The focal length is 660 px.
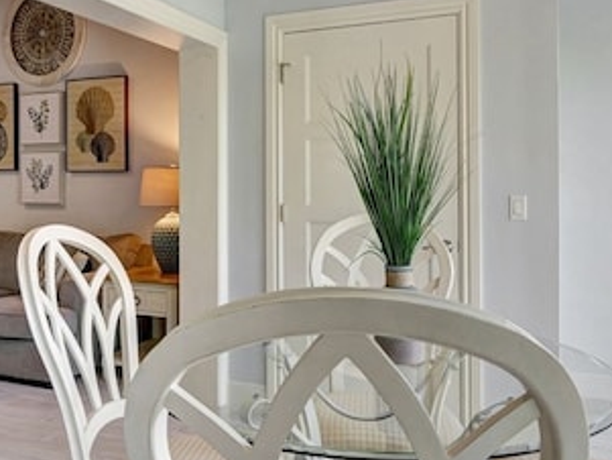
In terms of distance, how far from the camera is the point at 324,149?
334 centimetres

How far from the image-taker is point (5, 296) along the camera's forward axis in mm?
4359

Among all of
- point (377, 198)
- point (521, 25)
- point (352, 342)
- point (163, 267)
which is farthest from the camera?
point (163, 267)

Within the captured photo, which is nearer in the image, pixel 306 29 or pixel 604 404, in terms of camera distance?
pixel 604 404

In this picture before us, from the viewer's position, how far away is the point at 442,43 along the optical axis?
311 centimetres

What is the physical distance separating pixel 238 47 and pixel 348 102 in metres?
0.70

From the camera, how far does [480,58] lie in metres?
3.05

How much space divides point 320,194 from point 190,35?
1.02m

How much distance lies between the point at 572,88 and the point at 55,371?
320 cm

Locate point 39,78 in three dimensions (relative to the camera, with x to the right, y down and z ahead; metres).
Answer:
(-2.09, -1.19, 5.05)

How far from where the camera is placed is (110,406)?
1.68 metres

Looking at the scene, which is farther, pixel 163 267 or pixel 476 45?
pixel 163 267

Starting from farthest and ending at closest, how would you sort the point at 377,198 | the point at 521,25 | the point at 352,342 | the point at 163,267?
the point at 163,267, the point at 521,25, the point at 377,198, the point at 352,342

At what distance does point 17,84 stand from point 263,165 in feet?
9.29

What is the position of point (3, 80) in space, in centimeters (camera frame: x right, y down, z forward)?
(-248, -122, 525)

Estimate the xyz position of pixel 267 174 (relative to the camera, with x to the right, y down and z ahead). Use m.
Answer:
(-0.21, -0.30, 3.43)

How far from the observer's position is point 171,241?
421 cm

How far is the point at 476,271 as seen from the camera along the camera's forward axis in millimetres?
3095

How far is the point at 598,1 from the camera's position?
3590 millimetres

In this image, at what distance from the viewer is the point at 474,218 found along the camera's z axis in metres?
3.10

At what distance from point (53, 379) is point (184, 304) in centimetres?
210

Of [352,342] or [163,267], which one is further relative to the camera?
[163,267]

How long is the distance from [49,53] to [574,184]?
12.7 ft
